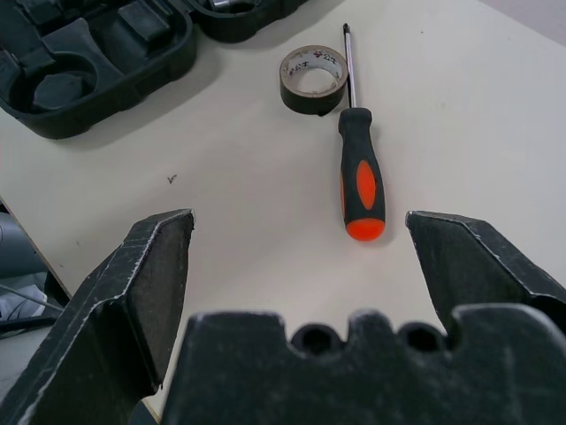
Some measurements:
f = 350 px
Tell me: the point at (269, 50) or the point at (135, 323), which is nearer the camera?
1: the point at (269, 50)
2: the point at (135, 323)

2

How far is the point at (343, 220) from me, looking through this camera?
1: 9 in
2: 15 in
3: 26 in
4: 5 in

1

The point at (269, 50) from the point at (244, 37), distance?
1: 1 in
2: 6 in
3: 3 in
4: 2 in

1

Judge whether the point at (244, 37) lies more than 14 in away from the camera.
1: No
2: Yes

1

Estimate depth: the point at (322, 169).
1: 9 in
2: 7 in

1

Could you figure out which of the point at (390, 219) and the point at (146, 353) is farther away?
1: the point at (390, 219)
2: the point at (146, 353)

1

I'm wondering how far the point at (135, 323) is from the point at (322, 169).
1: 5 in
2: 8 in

2

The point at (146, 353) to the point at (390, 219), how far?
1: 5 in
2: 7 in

2

